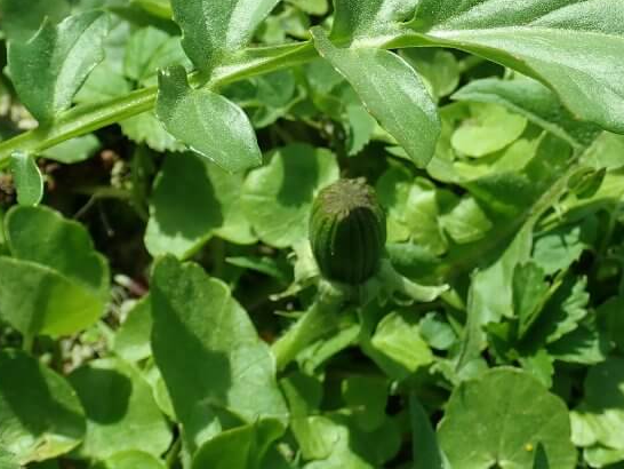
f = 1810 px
the round green leaf at x=118, y=411, width
A. 28 millimetres
B. 16 millimetres
=> B.
Estimate the distance between the camera and the heart-shaped leaf at x=208, y=355.
A. 250 millimetres
B. 29 millimetres
C. 59 millimetres
D. 122 millimetres
=> A.
Determine the length of the heart-shaped leaf at x=208, y=355.
A. 13 millimetres
B. 25 millimetres
=> B.
What is the true 3D distance from the heart-shaped leaf at x=208, y=355 to the round green leaf at x=118, y=411, in millimeters?
=> 16 millimetres.
